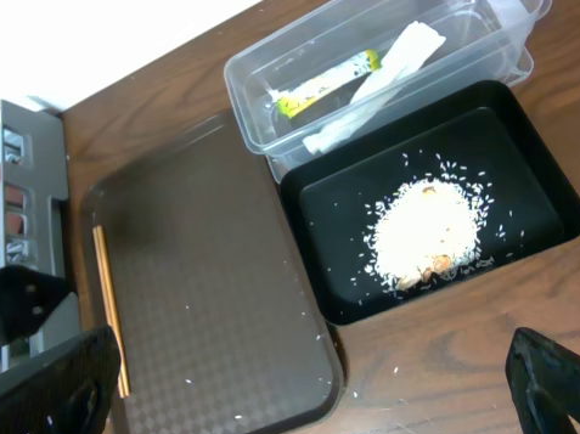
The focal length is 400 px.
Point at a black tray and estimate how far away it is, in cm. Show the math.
Position in the image: (472, 128)
Endpoints: (299, 247), (549, 151)
Span in pixels = √((549 − 299)² + (247 − 151)²) = 268 px
Physical span ≈ 28.0 cm
Depth = focal length × physical span / span in pixels = 400 × 28.0 / 268 = 41.8 cm
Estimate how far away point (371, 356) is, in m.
0.420
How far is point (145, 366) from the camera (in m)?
0.500
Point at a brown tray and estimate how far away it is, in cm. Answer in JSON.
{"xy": [234, 372], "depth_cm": 46.2}
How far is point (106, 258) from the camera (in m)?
0.562
